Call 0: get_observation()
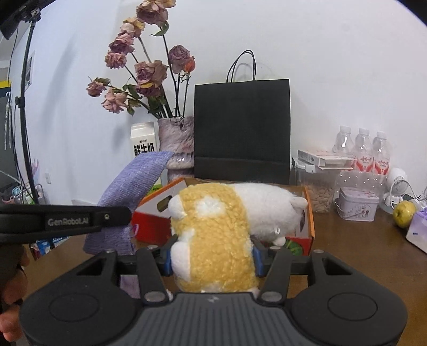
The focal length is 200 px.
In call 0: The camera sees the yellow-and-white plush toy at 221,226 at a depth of 12 cm.
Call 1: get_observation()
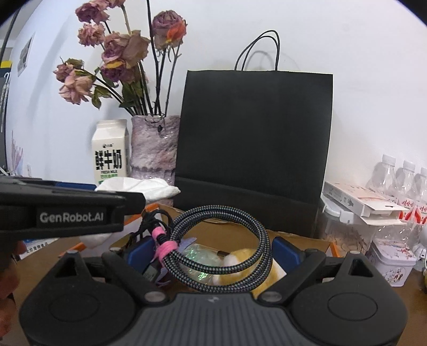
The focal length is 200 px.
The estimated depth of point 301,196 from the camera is 28 cm.
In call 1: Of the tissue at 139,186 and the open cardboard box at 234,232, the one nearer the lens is the tissue.
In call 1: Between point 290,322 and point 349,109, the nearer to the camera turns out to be point 290,322.
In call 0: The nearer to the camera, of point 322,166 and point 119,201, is point 119,201.
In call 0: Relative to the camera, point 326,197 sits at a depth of 43 cm.
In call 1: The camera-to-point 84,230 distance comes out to 8 cm.
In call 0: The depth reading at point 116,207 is 17 cm.
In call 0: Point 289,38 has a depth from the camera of 41 cm.
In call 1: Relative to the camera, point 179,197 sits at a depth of 36 cm.
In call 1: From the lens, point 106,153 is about 35 cm away.
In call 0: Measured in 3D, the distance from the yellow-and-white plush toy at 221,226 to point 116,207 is 11 cm.
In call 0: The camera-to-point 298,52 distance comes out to 42 cm.
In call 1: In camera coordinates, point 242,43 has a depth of 34 cm.
